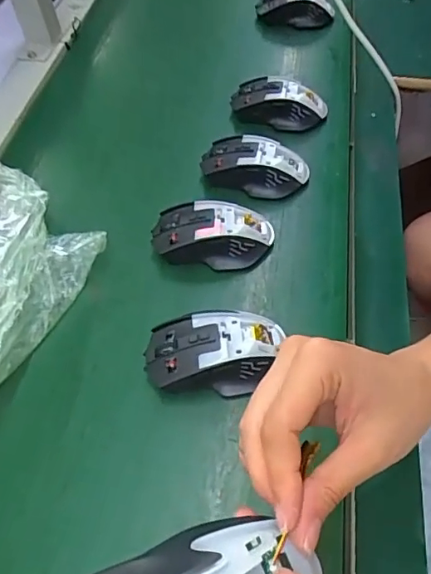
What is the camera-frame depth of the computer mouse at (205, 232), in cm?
49.6
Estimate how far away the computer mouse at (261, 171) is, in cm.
55.5
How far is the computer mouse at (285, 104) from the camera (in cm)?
62.5
